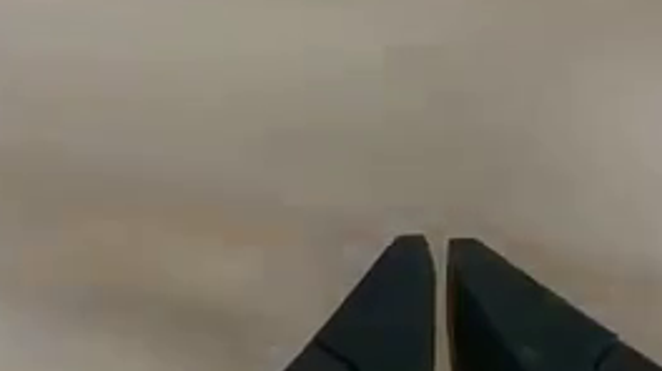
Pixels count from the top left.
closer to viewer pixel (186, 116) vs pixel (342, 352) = pixel (342, 352)
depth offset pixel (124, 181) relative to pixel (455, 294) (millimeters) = 40
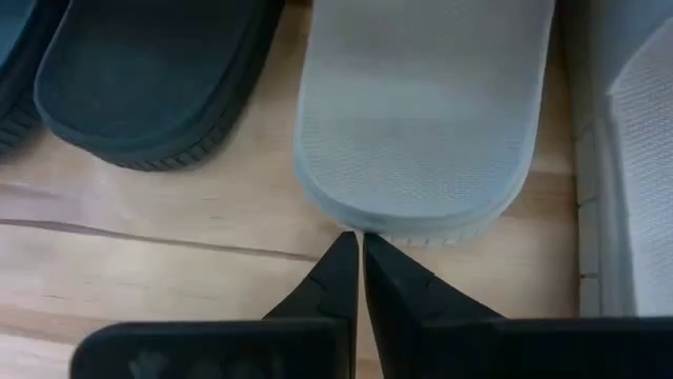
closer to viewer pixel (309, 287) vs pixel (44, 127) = pixel (309, 287)
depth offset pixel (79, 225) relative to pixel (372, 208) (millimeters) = 33
